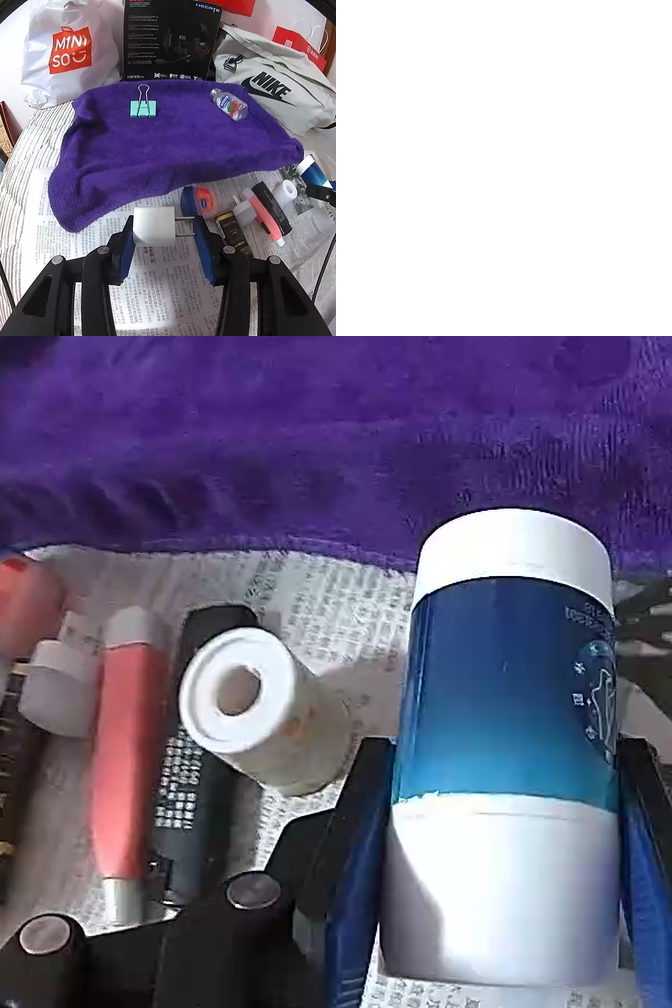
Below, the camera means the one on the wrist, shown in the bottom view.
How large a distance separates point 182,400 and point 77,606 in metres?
0.08

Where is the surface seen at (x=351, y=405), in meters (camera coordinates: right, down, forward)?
(0.003, -0.082, 0.207)

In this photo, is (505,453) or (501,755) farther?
(505,453)

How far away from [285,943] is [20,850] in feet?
0.49

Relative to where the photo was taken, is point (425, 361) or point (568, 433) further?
point (425, 361)

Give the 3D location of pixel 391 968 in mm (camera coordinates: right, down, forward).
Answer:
(6, 43, 96)

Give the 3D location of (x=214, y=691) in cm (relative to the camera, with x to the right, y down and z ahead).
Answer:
(-2.7, 0.5, 15.2)

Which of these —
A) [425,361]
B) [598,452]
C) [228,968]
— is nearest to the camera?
[228,968]

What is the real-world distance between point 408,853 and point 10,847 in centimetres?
14.7

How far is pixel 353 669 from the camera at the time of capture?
17.5 cm

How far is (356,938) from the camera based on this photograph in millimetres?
86

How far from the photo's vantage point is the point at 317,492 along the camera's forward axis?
0.17 meters

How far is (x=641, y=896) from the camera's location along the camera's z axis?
8.4 cm

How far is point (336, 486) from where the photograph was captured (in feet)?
0.54

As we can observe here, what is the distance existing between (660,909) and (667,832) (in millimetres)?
13

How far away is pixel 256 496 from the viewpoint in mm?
179

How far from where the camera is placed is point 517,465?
140 millimetres

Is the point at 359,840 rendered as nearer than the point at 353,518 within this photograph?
Yes

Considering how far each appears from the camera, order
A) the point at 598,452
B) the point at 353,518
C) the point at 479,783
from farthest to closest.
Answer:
the point at 353,518
the point at 598,452
the point at 479,783

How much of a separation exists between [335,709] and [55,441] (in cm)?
19.2

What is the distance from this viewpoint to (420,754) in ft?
0.33

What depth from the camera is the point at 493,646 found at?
0.10m
